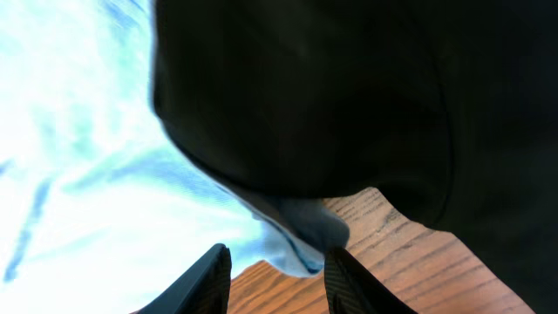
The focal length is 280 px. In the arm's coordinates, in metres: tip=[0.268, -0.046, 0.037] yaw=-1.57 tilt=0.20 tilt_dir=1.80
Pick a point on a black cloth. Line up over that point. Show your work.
Black cloth: pixel (328, 97)
Going straight down, the gripper lands at: (294, 189)
Offset right in the image ≈ 0.012 m
Offset up in the image ≈ 0.044 m
Image right, in the arm's axes = (cos(yaw), sin(yaw)) = (cos(-1.57), sin(-1.57)) = (0.001, -1.000)
Image up, in the arm's axes = (-sin(yaw), cos(yaw)) = (1.000, 0.001)
Move = offset right * image right + offset up * image up = 0.012 * (0.001, -1.000) + 0.044 * (1.000, 0.001) = (0.044, -0.012) m
New position = tip + move = (0.268, -0.046) + (0.044, -0.012) = (0.312, -0.058) m
Length of the move = sqrt(0.044^2 + (-0.012)^2) = 0.046 m
Lined up before moving (within 0.02 m)? 0.046 >= 0.02, so no
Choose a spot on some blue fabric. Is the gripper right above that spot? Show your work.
Blue fabric: pixel (115, 213)
Going straight down, the gripper lands at: (294, 189)
Offset right in the image ≈ -0.108 m
Offset up in the image ≈ -0.034 m
Image right, in the arm's axes = (cos(yaw), sin(yaw)) = (cos(-1.57), sin(-1.57)) = (0.001, -1.000)
Image up, in the arm's axes = (-sin(yaw), cos(yaw)) = (1.000, 0.001)
Move = offset right * image right + offset up * image up = -0.108 * (0.001, -1.000) + (-0.034) * (1.000, 0.001) = (-0.034, 0.108) m
New position = tip + move = (0.268, -0.046) + (-0.034, 0.108) = (0.234, 0.062) m
Length of the move = sqrt((-0.034)^2 + 0.108^2) = 0.113 m
Lined up (within 0.02 m)? 0.113 >= 0.02, so no
